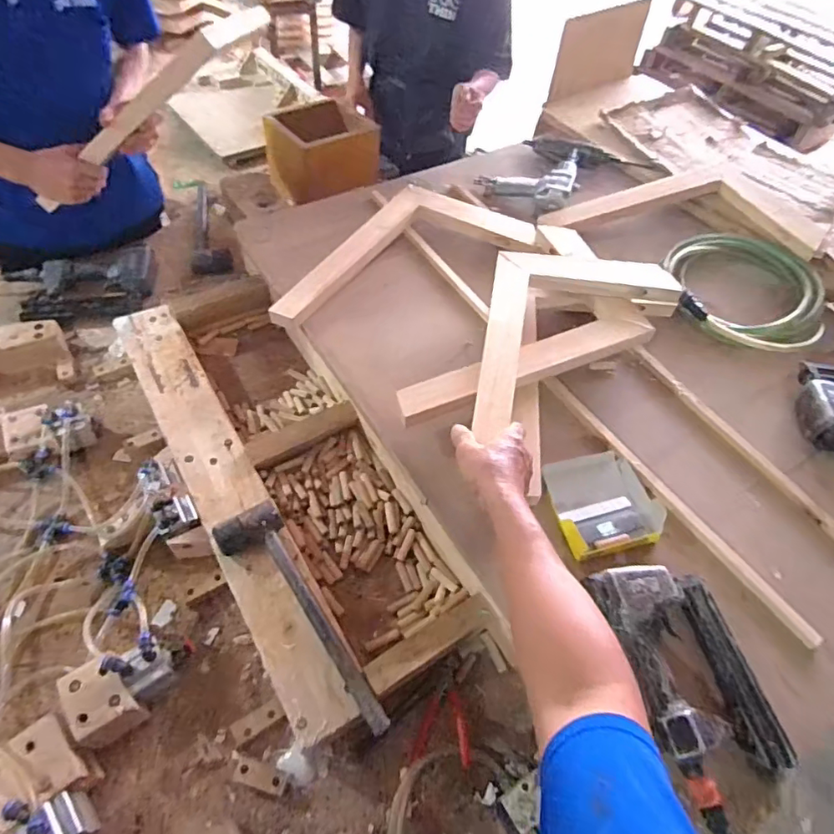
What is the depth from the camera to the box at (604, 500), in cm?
76.5
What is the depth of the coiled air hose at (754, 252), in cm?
101.7
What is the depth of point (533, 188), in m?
1.194
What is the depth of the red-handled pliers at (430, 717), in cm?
70.0
